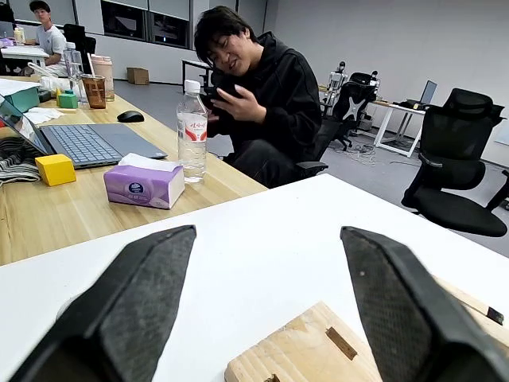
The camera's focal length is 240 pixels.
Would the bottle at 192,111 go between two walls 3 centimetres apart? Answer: no
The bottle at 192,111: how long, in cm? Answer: 22.2 centimetres
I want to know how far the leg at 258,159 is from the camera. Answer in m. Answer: 0.879 metres
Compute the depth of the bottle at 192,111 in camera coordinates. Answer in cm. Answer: 52.1 centimetres
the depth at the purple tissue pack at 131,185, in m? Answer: 0.453 metres
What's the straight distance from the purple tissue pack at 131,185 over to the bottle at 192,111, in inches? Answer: 7.9 inches
